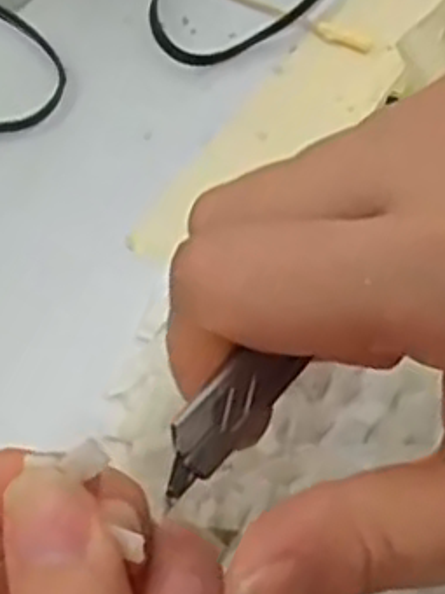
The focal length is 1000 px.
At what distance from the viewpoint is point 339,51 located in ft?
1.03

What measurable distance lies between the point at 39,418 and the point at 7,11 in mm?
137

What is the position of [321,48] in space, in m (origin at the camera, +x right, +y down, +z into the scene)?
(0.031, -0.078, 0.314)

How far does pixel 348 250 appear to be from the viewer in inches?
6.28

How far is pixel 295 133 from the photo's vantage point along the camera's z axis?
0.974 feet

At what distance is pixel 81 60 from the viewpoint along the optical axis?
12.09 inches

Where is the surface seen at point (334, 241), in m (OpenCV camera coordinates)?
(0.018, -0.009, 0.162)

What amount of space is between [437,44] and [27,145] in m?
0.12

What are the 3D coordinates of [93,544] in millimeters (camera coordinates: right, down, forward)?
(-21, 39, 160)

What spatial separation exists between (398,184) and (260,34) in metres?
0.16

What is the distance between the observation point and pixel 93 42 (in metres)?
0.31

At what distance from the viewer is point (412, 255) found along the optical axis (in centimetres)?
15.5

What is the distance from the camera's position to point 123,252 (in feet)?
0.90

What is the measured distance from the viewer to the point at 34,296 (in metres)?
0.27

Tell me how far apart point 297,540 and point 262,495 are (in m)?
0.09

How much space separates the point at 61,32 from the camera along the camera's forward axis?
1.028 feet
